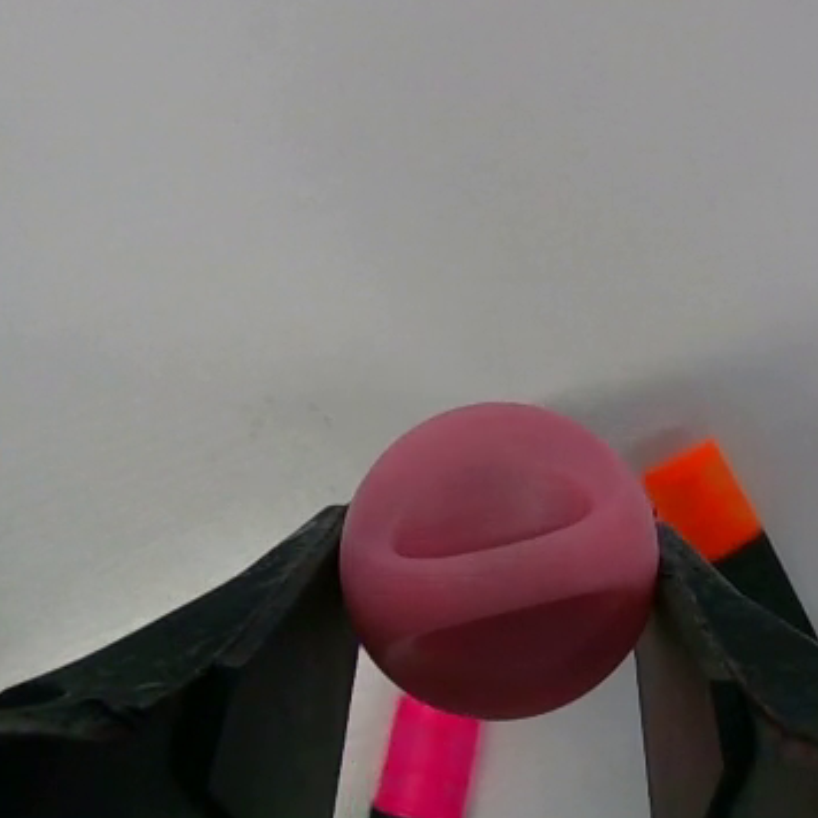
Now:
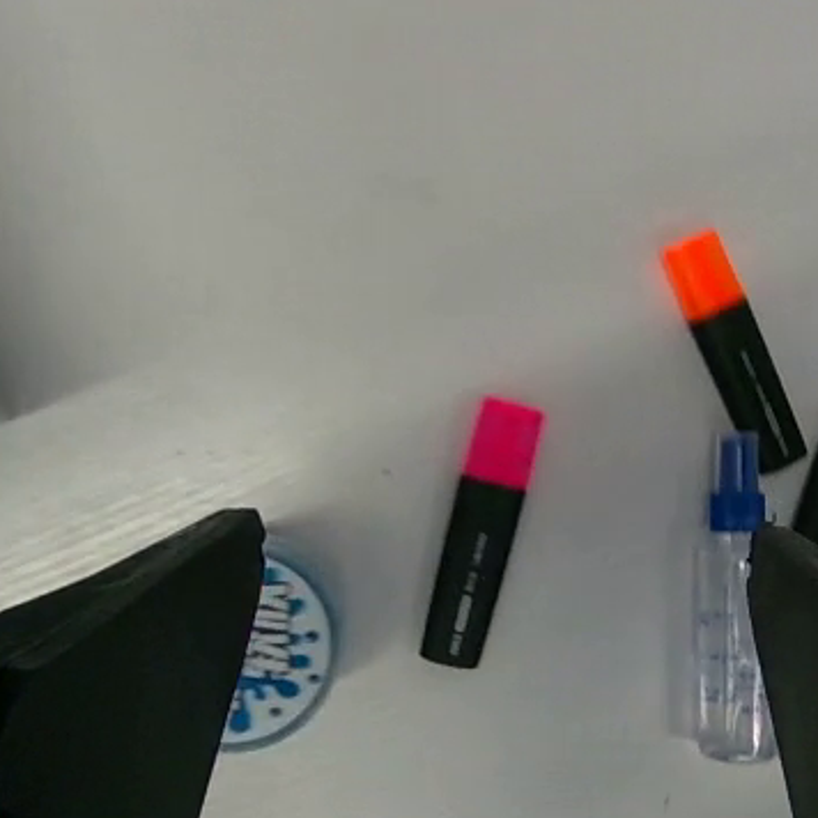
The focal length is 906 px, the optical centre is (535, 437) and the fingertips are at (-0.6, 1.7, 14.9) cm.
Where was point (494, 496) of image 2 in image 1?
out of view
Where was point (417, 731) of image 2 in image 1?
out of view
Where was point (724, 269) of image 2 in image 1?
[732, 492]
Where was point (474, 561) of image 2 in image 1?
out of view
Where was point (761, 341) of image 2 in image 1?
[787, 582]
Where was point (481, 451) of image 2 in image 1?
[396, 776]
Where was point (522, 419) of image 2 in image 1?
[453, 728]
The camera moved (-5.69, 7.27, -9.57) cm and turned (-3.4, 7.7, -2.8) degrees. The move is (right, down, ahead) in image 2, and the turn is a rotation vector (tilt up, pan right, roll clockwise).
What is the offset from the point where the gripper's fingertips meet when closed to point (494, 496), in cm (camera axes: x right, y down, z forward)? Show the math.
In image 1: out of view, so can't triangulate
Depth ≈ 34.9 cm
Right of the camera = (x - centre x) · depth / focal length = (494 - 535) · 34.9 / 906 = -1.6 cm
Down from the camera = (y - centre y) · depth / focal length = (496 - 437) · 34.9 / 906 = 2.3 cm
From the fingertips = (right, down, depth) - fingertips = (-1.6, 2.3, 34.9) - (-0.6, 1.7, 14.9) = (-1.0, 0.6, 20.0) cm
Would the fingertips close on that exact spot? no
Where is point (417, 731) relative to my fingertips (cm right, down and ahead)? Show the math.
In image 1: out of view, so can't triangulate
Depth ≈ 35.4 cm
Right of the camera = (x - centre x) · depth / focal length = (417 - 535) · 35.4 / 906 = -4.6 cm
Down from the camera = (y - centre y) · depth / focal length = (731 - 437) · 35.4 / 906 = 11.5 cm
From the fingertips = (right, down, depth) - fingertips = (-4.6, 11.5, 35.4) - (-0.6, 1.7, 14.9) = (-4.0, 9.8, 20.5) cm
Would the fingertips close on that exact spot? no
